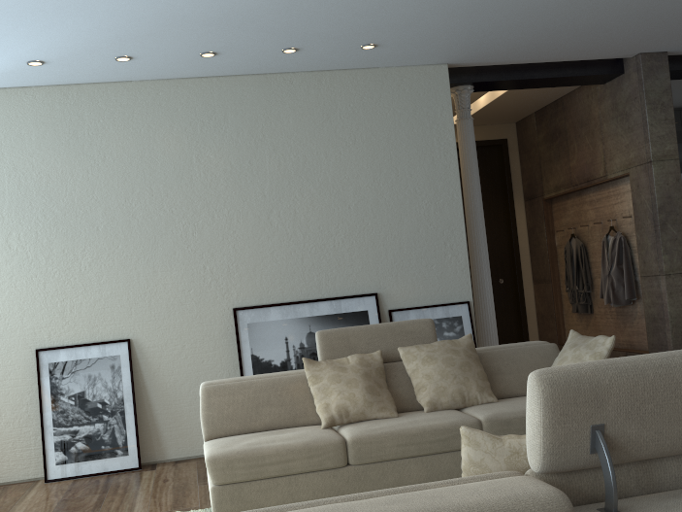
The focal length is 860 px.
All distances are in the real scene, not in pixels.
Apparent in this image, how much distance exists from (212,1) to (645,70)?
420 centimetres

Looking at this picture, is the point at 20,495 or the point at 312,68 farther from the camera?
the point at 312,68

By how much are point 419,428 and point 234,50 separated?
311cm

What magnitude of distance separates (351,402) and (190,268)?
227 cm

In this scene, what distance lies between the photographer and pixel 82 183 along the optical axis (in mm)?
6717

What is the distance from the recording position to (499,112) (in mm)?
9714

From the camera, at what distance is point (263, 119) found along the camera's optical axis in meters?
6.99

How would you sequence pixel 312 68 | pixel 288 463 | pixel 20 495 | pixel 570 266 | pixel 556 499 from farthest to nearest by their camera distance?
pixel 570 266 > pixel 312 68 > pixel 20 495 > pixel 288 463 > pixel 556 499

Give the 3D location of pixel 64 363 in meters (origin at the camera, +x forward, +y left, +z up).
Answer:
(6.58, 2.11, -0.82)

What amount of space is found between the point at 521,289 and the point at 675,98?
283cm

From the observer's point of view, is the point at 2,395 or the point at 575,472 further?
the point at 2,395

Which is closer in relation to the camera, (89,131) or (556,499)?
(556,499)

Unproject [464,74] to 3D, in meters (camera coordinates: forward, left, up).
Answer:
(7.63, -1.09, 1.60)

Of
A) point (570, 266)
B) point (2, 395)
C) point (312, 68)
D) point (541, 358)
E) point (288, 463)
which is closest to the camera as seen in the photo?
point (288, 463)

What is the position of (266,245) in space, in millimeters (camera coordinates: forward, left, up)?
(6939, 600, 85)

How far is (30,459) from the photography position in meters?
6.53

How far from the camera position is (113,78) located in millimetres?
6699

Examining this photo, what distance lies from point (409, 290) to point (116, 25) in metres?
3.10

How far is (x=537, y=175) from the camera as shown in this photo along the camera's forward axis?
32.8ft

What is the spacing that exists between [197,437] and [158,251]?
150cm

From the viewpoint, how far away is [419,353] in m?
5.40

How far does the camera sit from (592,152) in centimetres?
864

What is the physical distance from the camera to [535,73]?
7.75m
